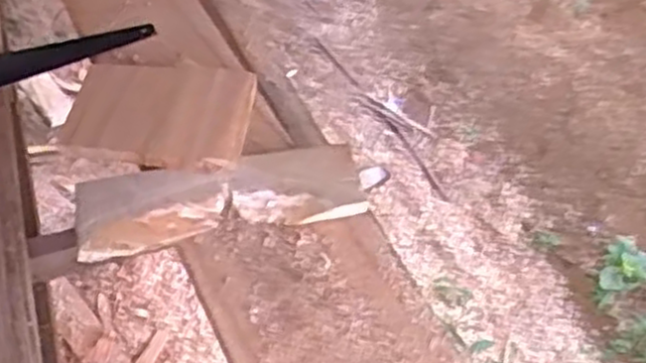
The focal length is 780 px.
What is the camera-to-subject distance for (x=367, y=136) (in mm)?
2468

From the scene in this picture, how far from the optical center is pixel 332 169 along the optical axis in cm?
81.9

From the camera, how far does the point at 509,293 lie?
2270 millimetres

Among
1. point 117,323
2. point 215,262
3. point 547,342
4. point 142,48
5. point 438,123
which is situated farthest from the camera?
point 438,123

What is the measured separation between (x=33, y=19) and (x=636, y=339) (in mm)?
1913

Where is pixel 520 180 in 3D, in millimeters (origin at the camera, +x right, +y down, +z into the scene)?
(586, -5, 2459)

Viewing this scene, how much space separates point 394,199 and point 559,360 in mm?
617

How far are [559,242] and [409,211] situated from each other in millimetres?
431

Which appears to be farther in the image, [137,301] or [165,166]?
[137,301]

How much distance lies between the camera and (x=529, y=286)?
229.6 centimetres

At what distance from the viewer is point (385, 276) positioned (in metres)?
0.789

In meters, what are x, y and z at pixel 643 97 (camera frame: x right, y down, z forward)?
(1.053, -0.280, 2.765)

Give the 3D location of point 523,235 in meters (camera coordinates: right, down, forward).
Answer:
(0.574, 0.157, 2.374)

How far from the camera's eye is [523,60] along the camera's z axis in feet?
8.938

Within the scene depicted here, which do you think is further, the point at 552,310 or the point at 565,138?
the point at 565,138

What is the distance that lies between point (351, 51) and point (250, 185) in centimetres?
197.1

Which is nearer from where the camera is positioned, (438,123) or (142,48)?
(142,48)

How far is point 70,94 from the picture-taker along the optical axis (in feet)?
6.877

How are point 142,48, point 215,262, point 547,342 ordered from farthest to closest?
point 547,342 > point 142,48 > point 215,262

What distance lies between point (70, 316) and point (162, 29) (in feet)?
2.097

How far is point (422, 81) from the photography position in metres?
2.623

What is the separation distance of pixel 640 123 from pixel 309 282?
2.164 metres

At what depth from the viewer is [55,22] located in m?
2.223
